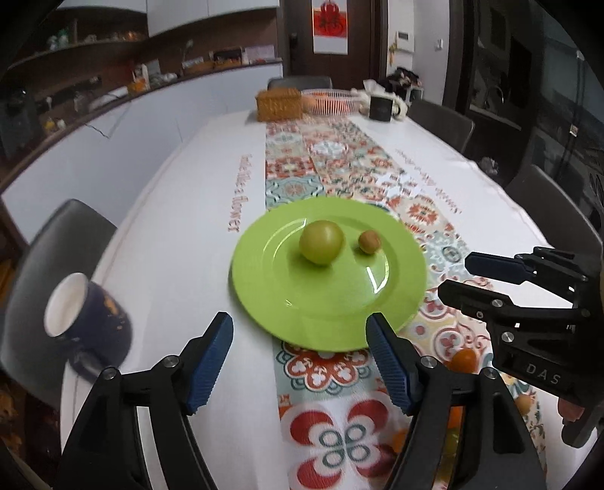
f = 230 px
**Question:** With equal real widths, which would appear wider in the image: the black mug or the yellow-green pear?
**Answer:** The yellow-green pear.

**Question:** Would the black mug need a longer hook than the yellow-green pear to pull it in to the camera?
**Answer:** Yes.

